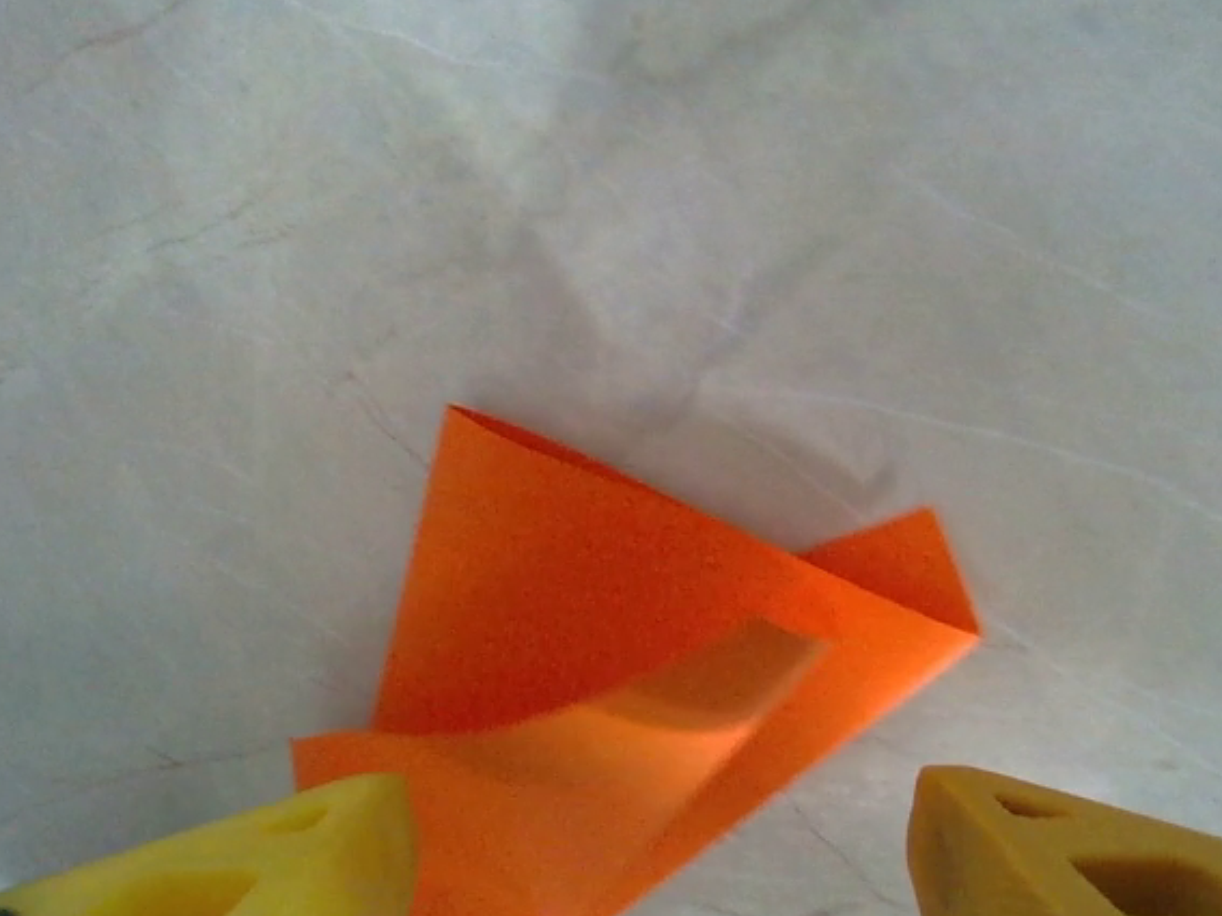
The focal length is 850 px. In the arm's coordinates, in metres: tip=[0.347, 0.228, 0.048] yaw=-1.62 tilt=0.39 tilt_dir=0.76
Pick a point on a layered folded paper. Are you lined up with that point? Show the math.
Layered folded paper: at (591, 604)
Going straight down, the gripper lands at: (718, 704)
Error right in the image: about -0.020 m
Error up in the image: about 0.013 m
Image right, in the arm's axes = (cos(yaw), sin(yaw)) = (cos(-1.62), sin(-1.62)) = (-0.049, -0.999)
Image up, in the arm's axes = (-sin(yaw), cos(yaw)) = (0.999, -0.049)
Move = error right * image right + error up * image up = -0.020 * (-0.049, -0.999) + 0.013 * (0.999, -0.049) = (0.014, 0.019) m
Goal = tip + move = (0.347, 0.228) + (0.014, 0.019) = (0.361, 0.247) m
Length of the move = sqrt(0.014^2 + 0.019^2) = 0.024 m
Lined up (within 0.02 m)? 0.024 >= 0.02, so no
